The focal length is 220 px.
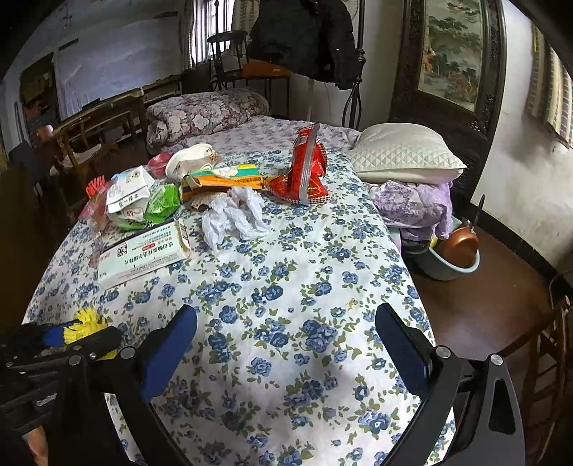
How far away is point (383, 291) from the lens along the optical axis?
179 millimetres

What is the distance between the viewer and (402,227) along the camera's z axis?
0.478 meters

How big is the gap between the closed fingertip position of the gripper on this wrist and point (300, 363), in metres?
0.048

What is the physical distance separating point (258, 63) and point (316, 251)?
5.766 feet

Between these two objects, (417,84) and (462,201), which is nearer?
(417,84)

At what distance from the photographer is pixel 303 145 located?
0.836 ft

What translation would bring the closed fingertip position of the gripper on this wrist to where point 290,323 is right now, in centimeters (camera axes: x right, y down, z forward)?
(0.1, 2.4, 3.1)

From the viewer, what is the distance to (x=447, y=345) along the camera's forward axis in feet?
1.916

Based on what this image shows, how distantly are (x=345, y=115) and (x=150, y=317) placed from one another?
145.5cm

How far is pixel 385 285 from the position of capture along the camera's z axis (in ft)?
0.603

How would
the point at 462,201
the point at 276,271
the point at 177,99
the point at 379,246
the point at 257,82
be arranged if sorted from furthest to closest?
1. the point at 257,82
2. the point at 177,99
3. the point at 462,201
4. the point at 379,246
5. the point at 276,271

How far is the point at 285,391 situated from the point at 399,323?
0.292ft

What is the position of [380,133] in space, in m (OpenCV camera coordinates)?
(0.375, -0.445, 0.749)

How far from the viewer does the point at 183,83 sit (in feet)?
7.745

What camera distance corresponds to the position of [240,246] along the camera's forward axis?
21.9cm

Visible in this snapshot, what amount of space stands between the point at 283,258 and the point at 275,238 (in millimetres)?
29

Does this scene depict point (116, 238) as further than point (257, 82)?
No

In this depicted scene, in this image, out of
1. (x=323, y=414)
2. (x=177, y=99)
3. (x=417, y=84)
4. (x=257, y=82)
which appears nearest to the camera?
(x=323, y=414)

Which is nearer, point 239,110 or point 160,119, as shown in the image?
point 160,119

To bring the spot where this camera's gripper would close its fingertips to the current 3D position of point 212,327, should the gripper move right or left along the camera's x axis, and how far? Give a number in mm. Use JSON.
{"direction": "left", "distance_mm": 59}

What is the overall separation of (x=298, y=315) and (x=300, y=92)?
5.737ft

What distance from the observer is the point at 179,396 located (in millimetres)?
114

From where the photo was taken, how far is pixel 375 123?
3.818 ft

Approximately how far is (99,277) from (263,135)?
1.183m

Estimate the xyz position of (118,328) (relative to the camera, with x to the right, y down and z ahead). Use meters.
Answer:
(-0.152, 0.075, 0.144)

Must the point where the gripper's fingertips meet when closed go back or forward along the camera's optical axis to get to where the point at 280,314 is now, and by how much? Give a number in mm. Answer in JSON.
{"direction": "forward", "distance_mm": 37}

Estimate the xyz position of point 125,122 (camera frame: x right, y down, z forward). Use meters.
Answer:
(-2.312, -1.735, 2.146)
